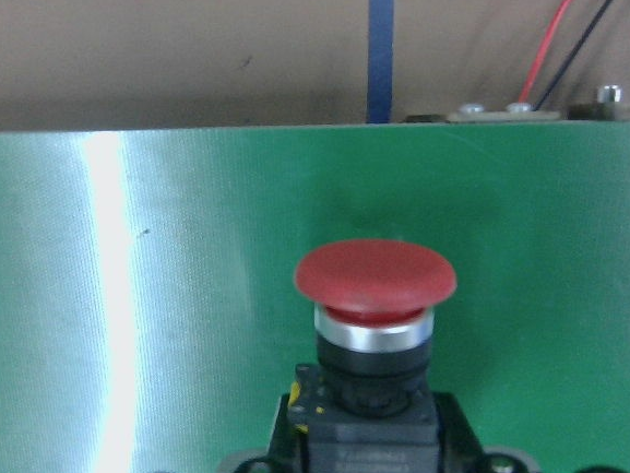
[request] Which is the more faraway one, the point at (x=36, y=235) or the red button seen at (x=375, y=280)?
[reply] point at (x=36, y=235)
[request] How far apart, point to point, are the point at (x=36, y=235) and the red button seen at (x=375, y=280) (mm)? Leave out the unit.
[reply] 110
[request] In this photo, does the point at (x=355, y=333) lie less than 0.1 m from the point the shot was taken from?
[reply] nope
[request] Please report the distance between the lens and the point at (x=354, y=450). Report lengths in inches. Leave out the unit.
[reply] 5
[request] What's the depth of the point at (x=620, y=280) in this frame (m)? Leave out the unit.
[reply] 0.16
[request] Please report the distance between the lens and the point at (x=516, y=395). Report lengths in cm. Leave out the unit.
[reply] 17
